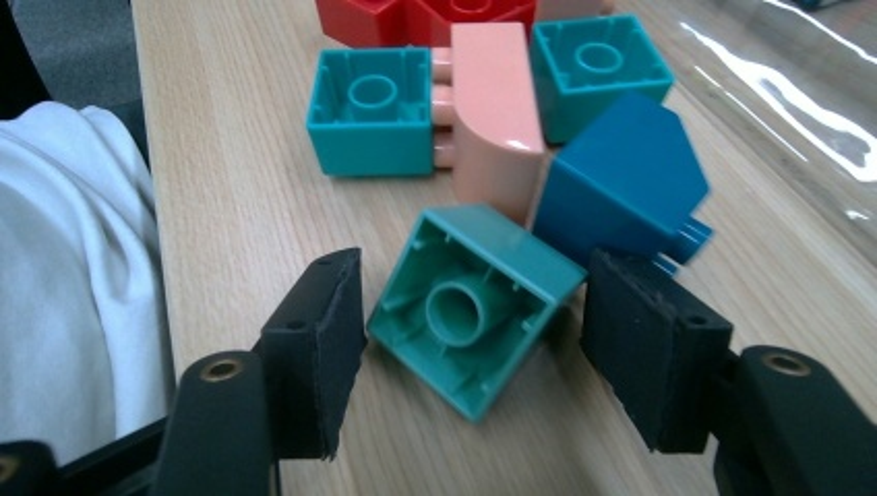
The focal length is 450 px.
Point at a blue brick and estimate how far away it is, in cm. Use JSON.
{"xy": [623, 184], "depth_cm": 9.1}
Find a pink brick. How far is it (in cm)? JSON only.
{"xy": [495, 102], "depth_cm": 10.4}
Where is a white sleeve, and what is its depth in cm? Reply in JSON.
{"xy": [71, 280], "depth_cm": 14.9}
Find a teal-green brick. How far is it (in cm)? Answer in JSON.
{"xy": [472, 302], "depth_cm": 9.8}
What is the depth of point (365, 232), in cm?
12.4
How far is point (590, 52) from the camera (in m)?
0.130
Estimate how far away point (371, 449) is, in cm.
9.6
